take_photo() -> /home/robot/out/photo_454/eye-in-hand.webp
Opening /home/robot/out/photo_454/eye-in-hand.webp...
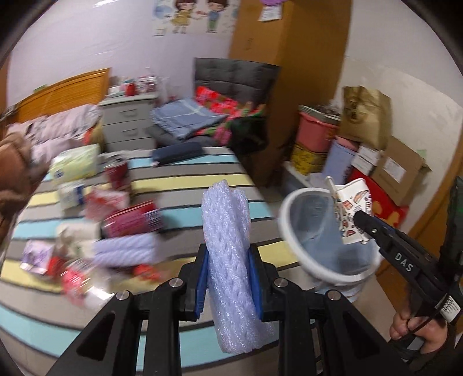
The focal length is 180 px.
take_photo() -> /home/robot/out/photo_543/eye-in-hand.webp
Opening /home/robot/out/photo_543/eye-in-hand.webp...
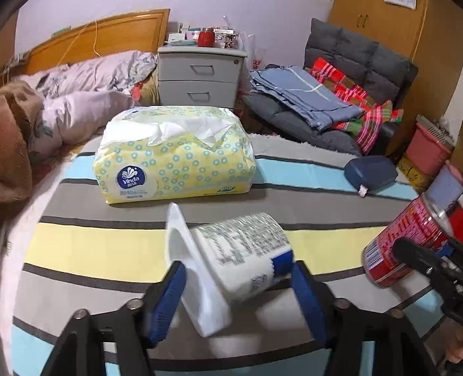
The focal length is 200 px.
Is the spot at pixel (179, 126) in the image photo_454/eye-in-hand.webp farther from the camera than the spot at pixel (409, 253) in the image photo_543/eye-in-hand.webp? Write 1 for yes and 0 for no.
1
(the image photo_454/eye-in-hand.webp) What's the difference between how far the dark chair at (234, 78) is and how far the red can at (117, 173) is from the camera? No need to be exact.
Approximately 45 centimetres.
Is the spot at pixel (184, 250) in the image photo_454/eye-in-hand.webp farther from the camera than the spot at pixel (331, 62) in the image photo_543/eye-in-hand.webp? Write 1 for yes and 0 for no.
0
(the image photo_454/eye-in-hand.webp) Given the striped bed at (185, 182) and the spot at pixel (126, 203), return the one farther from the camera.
The striped bed at (185, 182).
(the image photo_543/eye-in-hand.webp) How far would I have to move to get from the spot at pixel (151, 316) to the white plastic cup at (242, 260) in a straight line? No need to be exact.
Approximately 5 centimetres.
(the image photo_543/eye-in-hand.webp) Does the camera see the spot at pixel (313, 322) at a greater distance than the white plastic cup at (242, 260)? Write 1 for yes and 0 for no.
0
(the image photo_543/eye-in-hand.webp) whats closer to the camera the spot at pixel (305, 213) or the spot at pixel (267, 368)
The spot at pixel (267, 368).
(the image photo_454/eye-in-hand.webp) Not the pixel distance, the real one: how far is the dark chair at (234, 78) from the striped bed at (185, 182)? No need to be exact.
Approximately 66 centimetres.
